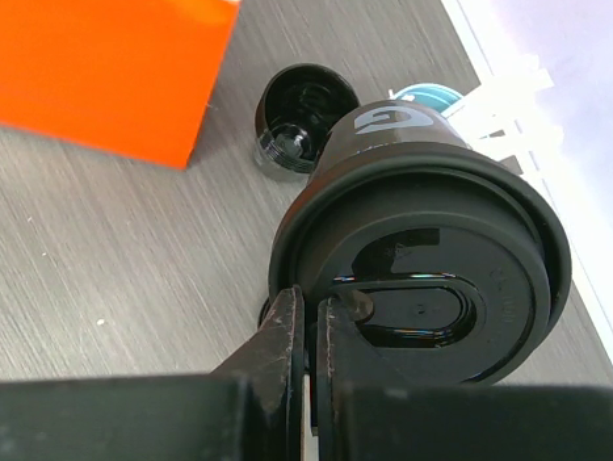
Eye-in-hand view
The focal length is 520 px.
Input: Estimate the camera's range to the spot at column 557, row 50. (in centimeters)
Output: approximately 57.1 centimeters
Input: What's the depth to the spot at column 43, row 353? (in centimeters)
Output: approximately 46.7 centimeters
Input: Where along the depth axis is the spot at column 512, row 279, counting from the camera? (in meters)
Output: approximately 0.131 meters
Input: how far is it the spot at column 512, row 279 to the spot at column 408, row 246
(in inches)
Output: approximately 1.1 inches
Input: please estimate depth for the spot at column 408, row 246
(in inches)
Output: approximately 5.1 inches
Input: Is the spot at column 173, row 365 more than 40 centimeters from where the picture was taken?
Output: yes
